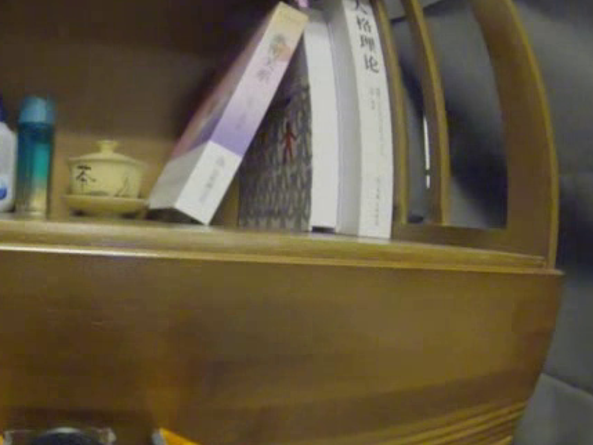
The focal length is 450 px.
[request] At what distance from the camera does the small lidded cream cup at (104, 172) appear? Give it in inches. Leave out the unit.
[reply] 14
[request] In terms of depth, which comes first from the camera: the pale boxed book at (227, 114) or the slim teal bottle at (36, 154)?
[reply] pale boxed book
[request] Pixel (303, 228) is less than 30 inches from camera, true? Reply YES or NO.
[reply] YES.
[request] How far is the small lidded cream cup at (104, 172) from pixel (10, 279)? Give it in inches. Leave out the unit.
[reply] 11
